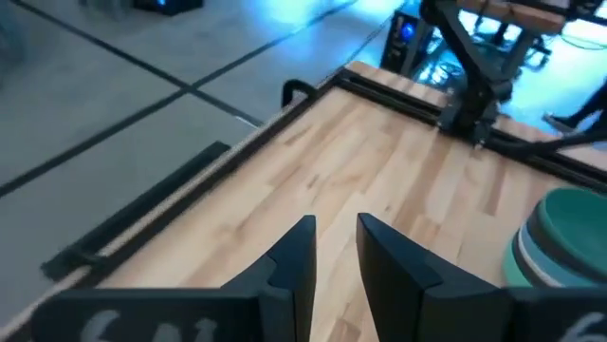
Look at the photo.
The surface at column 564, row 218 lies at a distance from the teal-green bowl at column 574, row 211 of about 0.02 metres.
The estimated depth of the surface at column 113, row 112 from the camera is 2.08 metres.
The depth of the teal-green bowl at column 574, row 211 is 0.44 metres.
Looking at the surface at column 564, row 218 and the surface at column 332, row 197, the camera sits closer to the surface at column 564, row 218.
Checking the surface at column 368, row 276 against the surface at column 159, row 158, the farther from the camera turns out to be the surface at column 159, row 158.
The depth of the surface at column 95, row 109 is 2.09 metres.
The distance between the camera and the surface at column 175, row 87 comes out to 2.34 metres.
